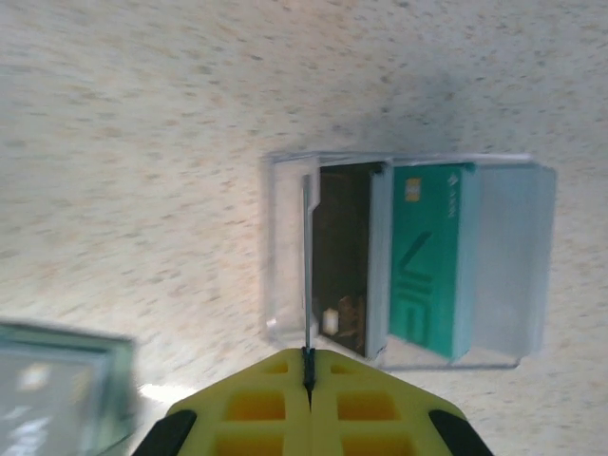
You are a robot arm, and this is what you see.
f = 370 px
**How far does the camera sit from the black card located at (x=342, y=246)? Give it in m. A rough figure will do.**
0.18 m

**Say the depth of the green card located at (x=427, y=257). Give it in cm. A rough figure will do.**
17 cm

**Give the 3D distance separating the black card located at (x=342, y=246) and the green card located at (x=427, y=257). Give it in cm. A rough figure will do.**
4 cm

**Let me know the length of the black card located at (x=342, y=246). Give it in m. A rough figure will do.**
0.09 m

